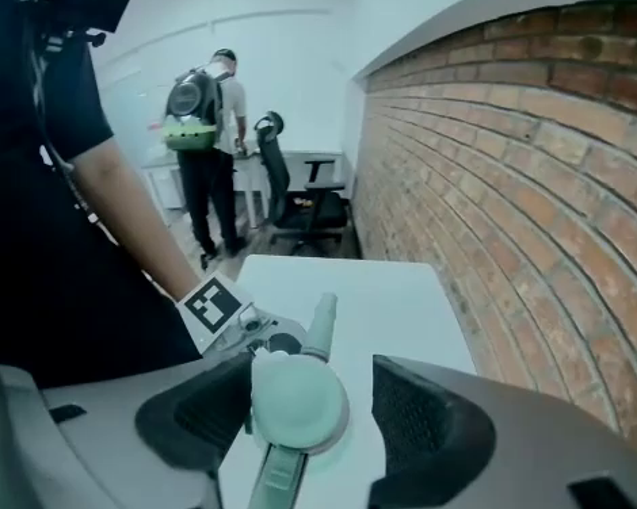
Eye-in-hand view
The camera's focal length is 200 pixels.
> Pick the nearer of point (332, 84) and the office chair located at (313, 211).
The office chair located at (313, 211)
> For this image, determine the depth of the person located at (206, 184). Use metres.
Roughly 1.37m
> What's the depth to point (172, 192), in metres?
Roughly 2.18m
> the depth at point (366, 218), in metres?
Roughly 1.57m
> What's the range from the camera to point (148, 152), in metres?
Roughly 2.03m
> How far does the camera sit from point (362, 390), in metres?
Roughly 0.35m
